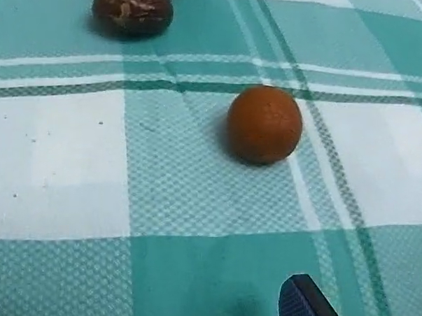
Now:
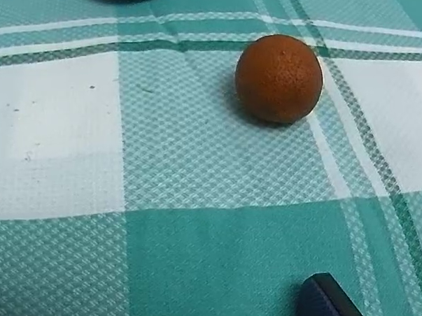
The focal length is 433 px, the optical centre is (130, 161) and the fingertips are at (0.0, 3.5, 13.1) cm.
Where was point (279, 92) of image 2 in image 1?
[264, 138]
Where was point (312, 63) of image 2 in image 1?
[294, 114]
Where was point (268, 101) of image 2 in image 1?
[254, 144]
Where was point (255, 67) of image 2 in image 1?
[245, 115]
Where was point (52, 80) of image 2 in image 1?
[65, 113]
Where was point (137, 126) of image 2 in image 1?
[140, 161]
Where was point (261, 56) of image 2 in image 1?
[250, 106]
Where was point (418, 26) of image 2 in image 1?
[396, 69]
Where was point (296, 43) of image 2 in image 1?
[282, 94]
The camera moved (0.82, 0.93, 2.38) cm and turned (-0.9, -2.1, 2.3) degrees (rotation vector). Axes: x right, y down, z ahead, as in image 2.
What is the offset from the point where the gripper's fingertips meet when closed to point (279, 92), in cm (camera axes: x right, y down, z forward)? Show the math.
In image 1: (264, 138)
Lens distortion: too large to triangulate
Depth ~ 13.6 cm
Right of the camera ~ 4.9 cm
Down from the camera ~ -2.3 cm
Offset = (right, down, depth) - fingertips = (4.9, -2.3, 13.6) - (0.0, 3.5, 13.1) = (4.9, -5.8, 0.5) cm
If I closed now, would that point be between the fingertips? no
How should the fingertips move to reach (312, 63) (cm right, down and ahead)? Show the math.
In image 1: (294, 114)
Lens distortion: too large to triangulate
Depth ~ 13.8 cm
Right of the camera ~ 6.3 cm
Down from the camera ~ -3.4 cm
Offset = (right, down, depth) - fingertips = (6.3, -3.4, 13.8) - (0.0, 3.5, 13.1) = (6.3, -6.9, 0.7) cm
If I closed now, would that point be between the fingertips? no
